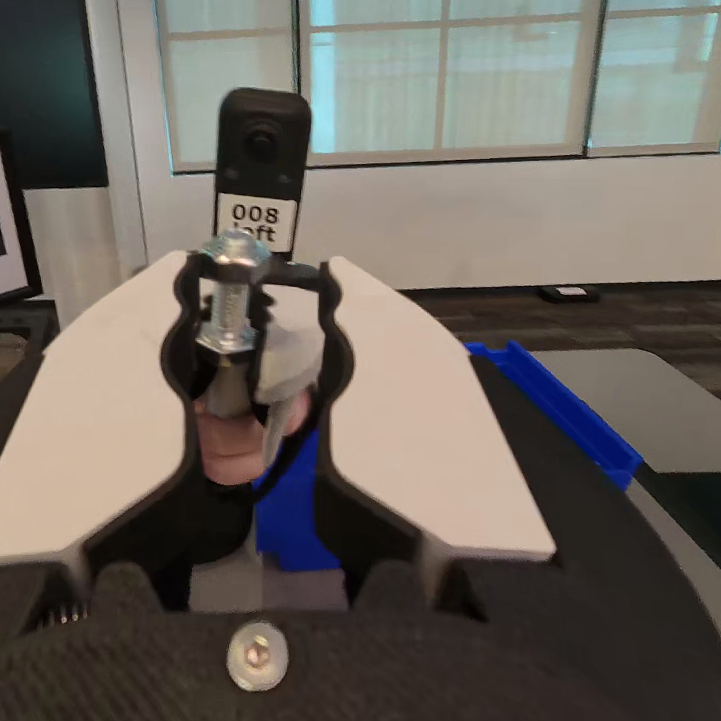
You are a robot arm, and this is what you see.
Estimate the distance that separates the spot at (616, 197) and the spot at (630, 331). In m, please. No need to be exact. 0.8 m.
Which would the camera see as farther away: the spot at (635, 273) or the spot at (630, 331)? The spot at (635, 273).
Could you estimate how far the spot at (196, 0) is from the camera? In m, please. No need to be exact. 2.4 m.
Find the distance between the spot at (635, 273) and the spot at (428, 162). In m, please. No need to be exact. 1.3 m.
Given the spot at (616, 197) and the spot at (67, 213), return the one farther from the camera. The spot at (616, 197).
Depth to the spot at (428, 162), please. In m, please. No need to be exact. 2.9 m.
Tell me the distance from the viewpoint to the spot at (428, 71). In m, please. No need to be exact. 2.7 m.
